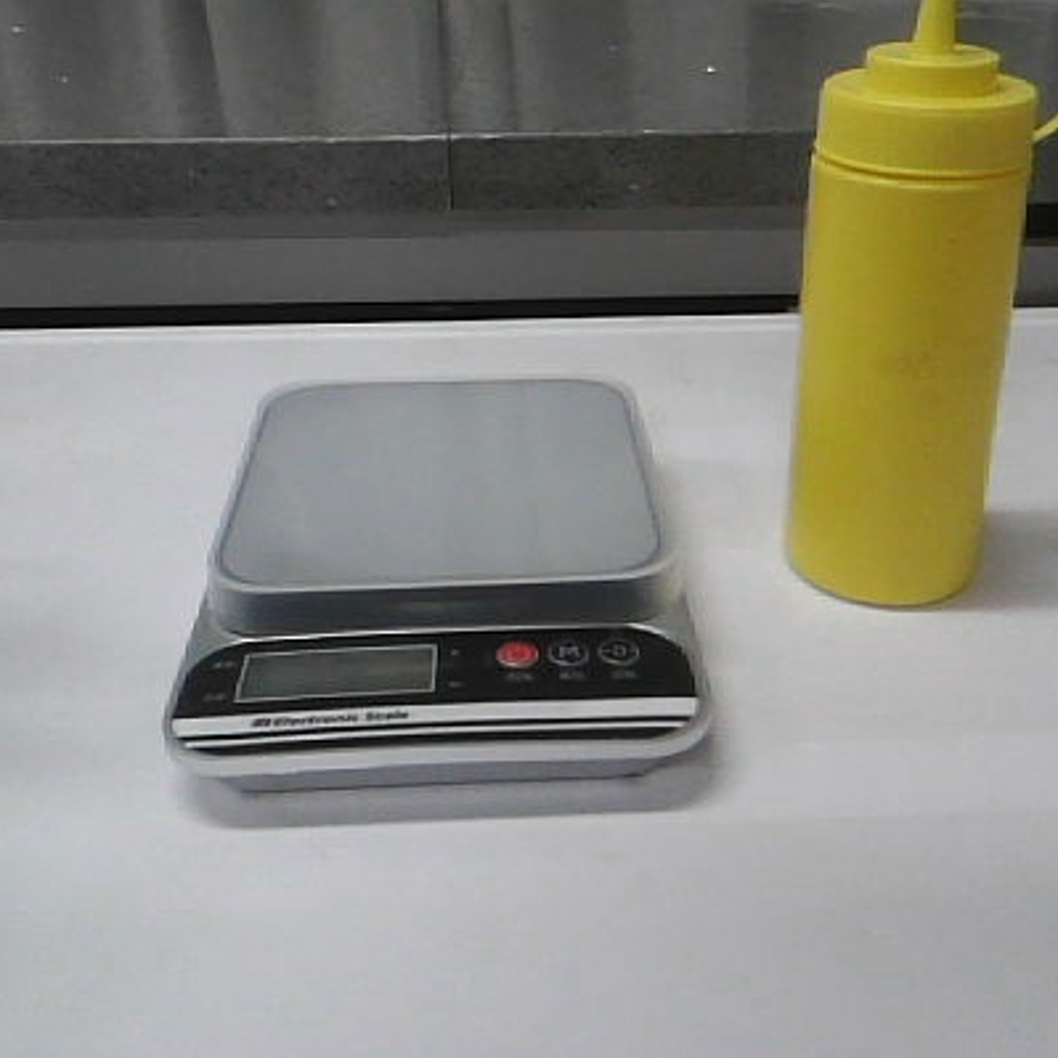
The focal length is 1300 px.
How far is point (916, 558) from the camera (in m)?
0.416
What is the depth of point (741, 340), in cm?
63.3
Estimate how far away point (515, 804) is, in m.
0.343
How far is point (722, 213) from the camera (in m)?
0.659
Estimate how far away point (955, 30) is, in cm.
38.0
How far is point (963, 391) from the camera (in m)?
0.394
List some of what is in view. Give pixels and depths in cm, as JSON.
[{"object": "yellow squeeze bottle", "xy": [924, 157], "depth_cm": 36.8}, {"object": "silver electronic kitchen scale", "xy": [444, 621], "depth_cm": 37.8}]
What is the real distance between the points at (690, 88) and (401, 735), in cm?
104.3
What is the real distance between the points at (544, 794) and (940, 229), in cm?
19.3
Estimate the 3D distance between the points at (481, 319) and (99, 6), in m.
0.829
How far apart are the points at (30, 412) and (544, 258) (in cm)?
26.0
